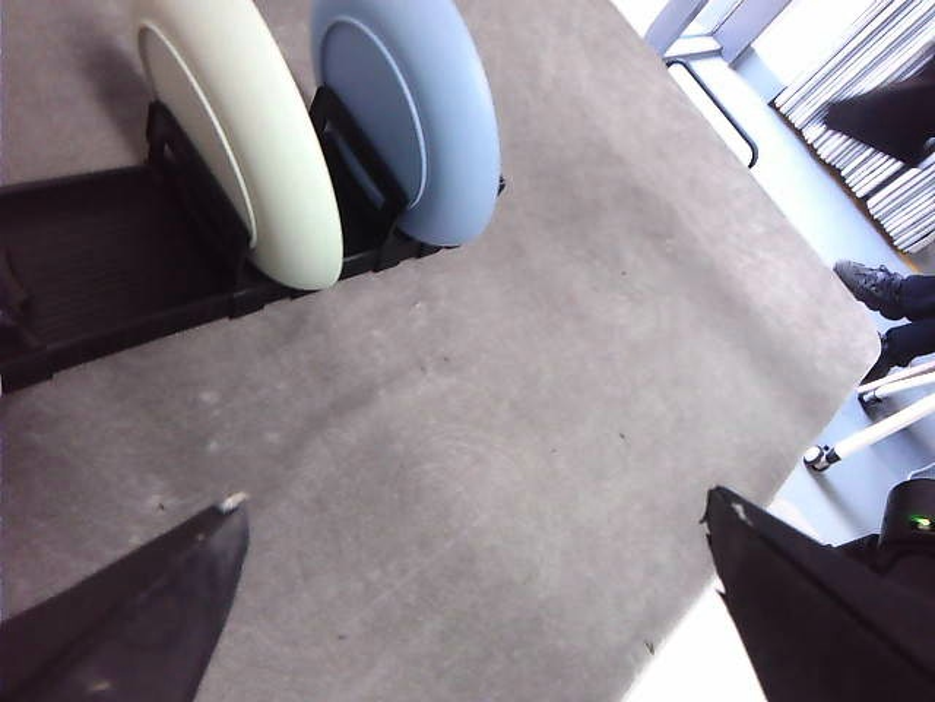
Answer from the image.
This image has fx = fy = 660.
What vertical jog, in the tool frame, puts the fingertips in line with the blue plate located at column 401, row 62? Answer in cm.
up by 9.3
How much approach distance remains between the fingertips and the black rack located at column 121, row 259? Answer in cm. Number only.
29.9
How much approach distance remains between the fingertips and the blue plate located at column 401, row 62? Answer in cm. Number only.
29.8
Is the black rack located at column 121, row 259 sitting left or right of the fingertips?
left
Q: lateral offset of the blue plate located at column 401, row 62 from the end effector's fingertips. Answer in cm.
left by 4.4
